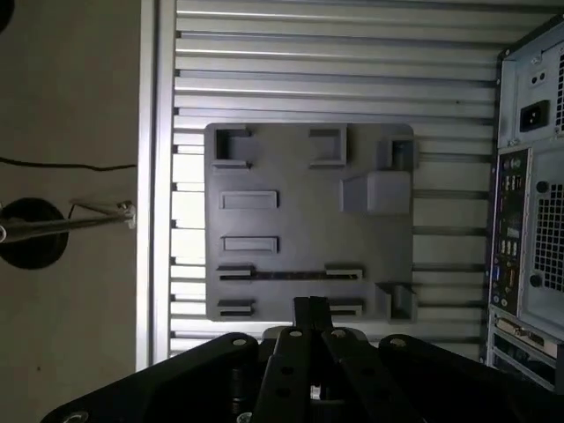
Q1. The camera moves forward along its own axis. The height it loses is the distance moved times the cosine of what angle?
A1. ~0 degrees

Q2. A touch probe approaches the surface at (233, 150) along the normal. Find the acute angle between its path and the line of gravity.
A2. ~7 degrees

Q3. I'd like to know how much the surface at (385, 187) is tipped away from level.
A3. ~4 degrees

